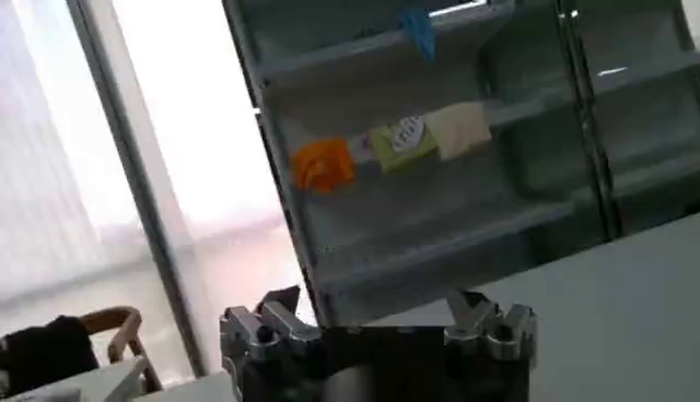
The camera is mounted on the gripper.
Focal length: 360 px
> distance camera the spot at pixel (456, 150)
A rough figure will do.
115 centimeters
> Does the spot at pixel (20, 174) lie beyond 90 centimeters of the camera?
yep
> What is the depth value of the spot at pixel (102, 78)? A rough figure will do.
161 centimeters
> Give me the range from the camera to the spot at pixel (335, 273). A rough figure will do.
119 centimeters
